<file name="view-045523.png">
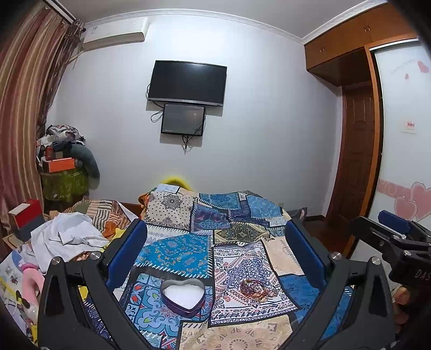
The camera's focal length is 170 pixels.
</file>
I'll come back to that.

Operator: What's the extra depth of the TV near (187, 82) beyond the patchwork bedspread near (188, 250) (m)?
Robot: 0.92 meters
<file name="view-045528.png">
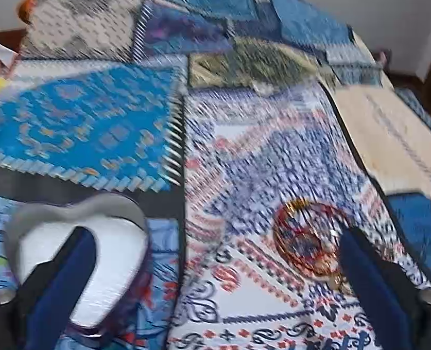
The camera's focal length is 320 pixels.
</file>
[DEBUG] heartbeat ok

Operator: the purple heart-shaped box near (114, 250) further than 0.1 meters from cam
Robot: yes
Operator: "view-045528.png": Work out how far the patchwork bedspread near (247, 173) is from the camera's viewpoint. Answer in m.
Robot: 0.26 meters
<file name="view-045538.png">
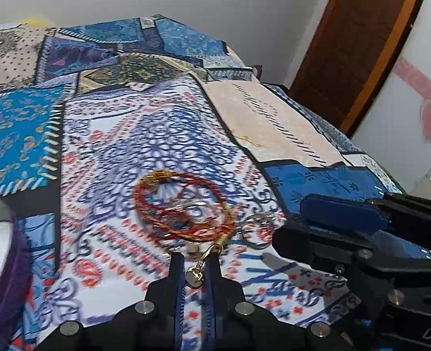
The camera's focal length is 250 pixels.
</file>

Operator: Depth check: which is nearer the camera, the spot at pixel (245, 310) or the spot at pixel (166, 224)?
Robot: the spot at pixel (245, 310)
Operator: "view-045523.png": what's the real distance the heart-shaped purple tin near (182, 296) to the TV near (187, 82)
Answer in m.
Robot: 1.60 meters
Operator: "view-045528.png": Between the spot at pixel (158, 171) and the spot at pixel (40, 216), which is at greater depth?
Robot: the spot at pixel (158, 171)
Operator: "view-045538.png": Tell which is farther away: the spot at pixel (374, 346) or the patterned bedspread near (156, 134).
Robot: the patterned bedspread near (156, 134)
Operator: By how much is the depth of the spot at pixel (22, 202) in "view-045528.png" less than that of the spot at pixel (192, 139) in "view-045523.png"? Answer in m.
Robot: 1.36 meters
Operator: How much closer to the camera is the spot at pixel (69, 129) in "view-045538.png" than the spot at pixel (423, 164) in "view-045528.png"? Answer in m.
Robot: 0.08 meters
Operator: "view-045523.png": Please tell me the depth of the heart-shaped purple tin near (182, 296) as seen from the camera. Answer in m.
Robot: 0.28 meters
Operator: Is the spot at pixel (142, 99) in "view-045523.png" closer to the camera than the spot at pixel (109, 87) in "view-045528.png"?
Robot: no
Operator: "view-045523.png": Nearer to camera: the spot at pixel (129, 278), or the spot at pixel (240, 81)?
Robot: the spot at pixel (129, 278)
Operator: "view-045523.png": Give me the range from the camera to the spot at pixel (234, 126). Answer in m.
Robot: 1.62 meters
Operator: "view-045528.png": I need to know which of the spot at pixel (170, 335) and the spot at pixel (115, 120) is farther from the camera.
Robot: the spot at pixel (115, 120)
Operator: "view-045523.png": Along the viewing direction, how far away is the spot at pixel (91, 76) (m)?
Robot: 1.23 meters
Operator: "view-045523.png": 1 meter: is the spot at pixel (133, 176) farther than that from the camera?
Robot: yes
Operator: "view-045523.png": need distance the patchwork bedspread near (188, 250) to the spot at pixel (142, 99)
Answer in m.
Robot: 1.51 meters
